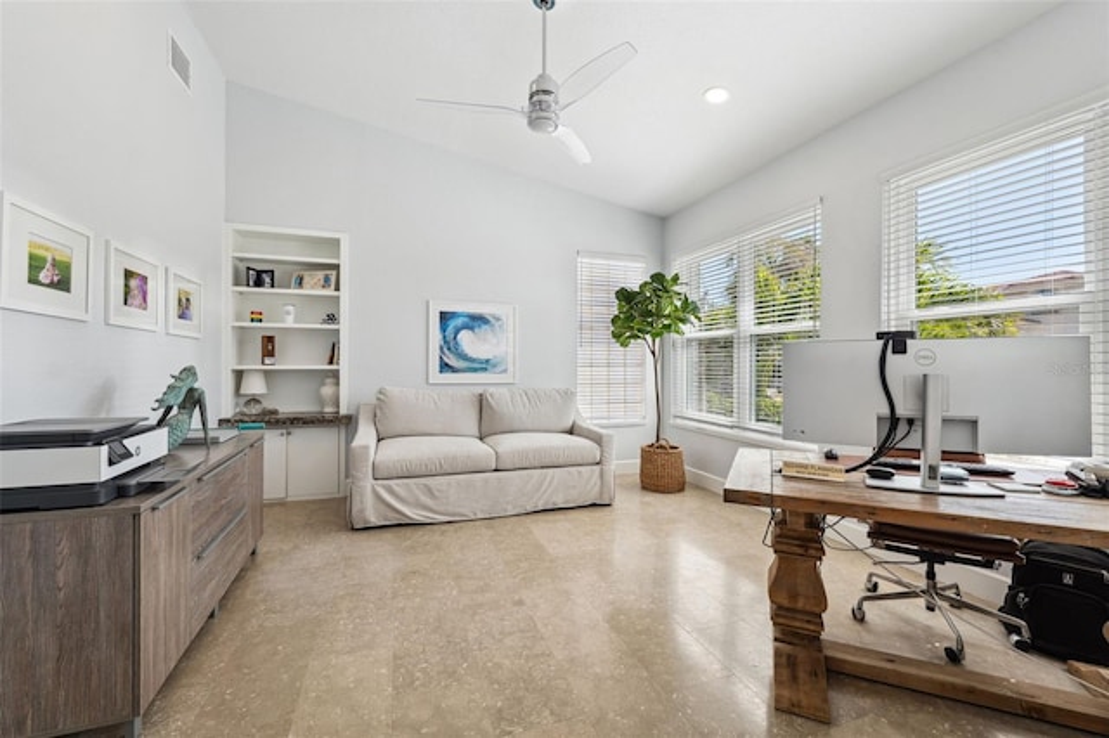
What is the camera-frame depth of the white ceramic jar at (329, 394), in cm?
416.8
